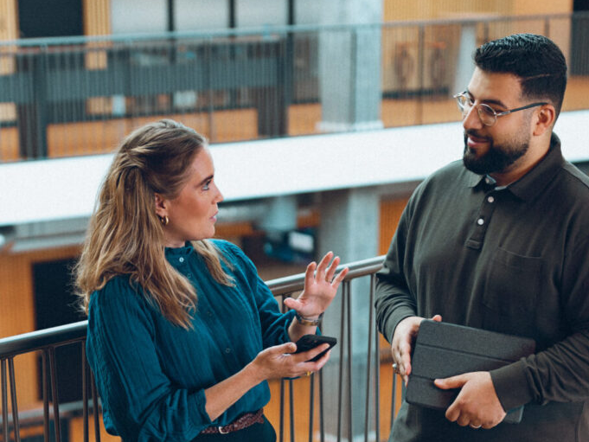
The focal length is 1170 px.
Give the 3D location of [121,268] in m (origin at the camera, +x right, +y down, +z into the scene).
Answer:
(-0.31, 0.08, 2.05)

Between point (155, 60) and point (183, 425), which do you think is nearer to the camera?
point (183, 425)

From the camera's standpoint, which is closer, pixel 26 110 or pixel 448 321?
pixel 448 321

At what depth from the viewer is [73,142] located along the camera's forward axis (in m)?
12.2

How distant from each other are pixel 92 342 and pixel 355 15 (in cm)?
1097

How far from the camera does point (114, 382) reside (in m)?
2.06

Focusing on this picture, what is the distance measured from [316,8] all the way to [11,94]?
718 cm

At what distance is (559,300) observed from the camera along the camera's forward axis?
88.0 inches

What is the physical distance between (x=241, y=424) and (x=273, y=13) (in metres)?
15.4

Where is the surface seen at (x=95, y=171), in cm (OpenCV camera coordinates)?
(-186, -46, 1083)

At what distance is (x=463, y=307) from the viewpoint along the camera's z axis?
2.37 metres

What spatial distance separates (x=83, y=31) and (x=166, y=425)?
13.9 metres

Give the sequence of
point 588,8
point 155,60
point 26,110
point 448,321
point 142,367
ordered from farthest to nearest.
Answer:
1. point 588,8
2. point 155,60
3. point 26,110
4. point 448,321
5. point 142,367

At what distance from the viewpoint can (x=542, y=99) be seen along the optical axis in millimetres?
2206

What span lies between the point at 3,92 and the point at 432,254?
9.35 m

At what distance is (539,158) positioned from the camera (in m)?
2.26

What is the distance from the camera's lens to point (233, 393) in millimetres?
2090

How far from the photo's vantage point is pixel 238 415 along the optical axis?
226 cm

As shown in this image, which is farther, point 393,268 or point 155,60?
point 155,60

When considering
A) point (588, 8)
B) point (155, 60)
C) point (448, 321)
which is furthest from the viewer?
point (588, 8)

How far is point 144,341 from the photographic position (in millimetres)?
2051

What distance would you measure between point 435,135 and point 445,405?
10.7 metres

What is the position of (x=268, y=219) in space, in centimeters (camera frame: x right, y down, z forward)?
(-29, -2, 1270)
